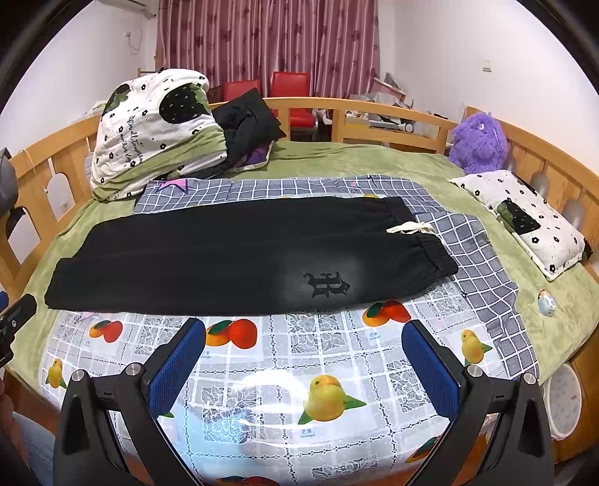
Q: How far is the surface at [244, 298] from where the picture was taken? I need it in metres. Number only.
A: 0.350
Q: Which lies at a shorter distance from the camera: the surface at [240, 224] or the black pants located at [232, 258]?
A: black pants located at [232, 258]
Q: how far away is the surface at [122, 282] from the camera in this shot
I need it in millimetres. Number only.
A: 349
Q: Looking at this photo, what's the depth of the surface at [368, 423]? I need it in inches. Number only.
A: 8.6
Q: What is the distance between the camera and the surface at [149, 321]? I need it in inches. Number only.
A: 12.4
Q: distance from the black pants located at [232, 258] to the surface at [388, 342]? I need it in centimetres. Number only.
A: 29.5
